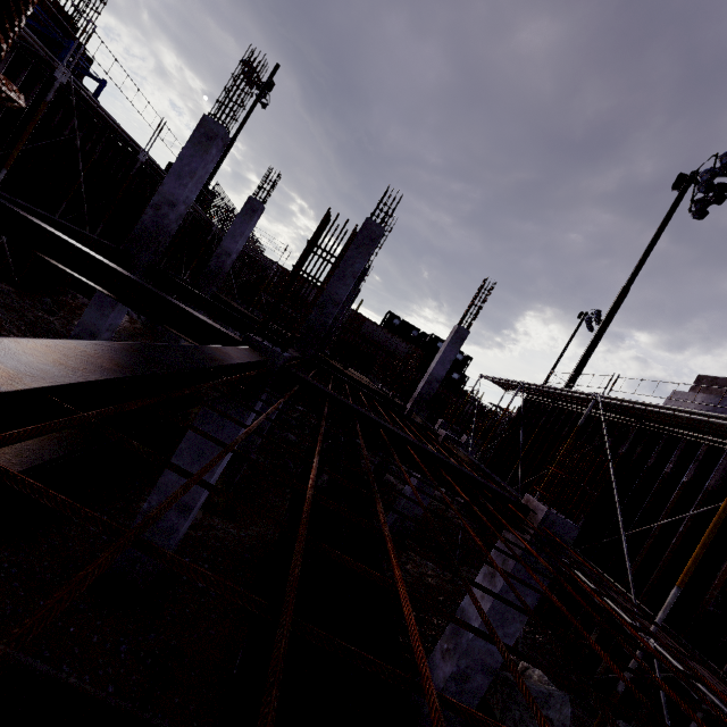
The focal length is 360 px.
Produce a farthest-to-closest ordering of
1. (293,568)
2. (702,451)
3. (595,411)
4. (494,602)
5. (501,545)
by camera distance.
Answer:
(595,411), (702,451), (501,545), (494,602), (293,568)

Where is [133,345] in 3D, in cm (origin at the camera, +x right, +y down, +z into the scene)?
(-131, -10, 207)

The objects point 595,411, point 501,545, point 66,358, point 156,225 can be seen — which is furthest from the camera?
point 595,411

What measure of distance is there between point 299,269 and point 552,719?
25.1 feet

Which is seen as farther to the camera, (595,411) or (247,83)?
(595,411)

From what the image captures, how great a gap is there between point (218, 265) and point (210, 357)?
13.0 metres

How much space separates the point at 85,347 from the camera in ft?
5.42

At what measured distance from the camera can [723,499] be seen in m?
7.53

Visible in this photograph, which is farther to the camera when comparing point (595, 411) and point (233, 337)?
point (595, 411)

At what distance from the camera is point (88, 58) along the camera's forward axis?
22750mm

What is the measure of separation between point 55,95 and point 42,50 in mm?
2692

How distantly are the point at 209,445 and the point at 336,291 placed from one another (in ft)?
19.8

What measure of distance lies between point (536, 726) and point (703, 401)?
12.1 meters

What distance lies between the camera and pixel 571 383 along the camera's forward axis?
49.9 feet

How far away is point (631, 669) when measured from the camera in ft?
6.90

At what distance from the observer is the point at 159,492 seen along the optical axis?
4.93 m

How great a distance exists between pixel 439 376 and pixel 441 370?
0.85ft

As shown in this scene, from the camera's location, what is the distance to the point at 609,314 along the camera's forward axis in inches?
602

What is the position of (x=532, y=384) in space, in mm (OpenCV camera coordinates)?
(6091, 759, 13125)

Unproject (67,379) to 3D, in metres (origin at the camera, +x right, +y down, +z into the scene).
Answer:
(-1.03, 0.06, 1.27)

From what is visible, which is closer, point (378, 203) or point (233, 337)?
point (233, 337)

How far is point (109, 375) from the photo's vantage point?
1505 millimetres

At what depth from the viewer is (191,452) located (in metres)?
4.94
